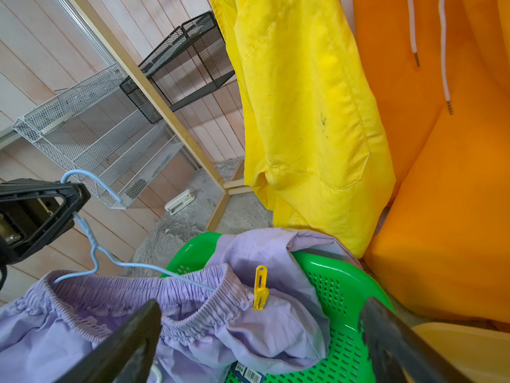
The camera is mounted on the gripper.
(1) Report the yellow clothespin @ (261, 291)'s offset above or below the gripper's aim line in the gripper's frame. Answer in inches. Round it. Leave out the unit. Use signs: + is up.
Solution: -5
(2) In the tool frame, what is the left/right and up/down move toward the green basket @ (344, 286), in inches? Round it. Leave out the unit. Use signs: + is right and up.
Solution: +4, -5
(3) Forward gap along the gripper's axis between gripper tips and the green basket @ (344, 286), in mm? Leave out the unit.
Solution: 115
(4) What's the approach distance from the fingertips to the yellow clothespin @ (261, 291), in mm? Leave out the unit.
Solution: 107
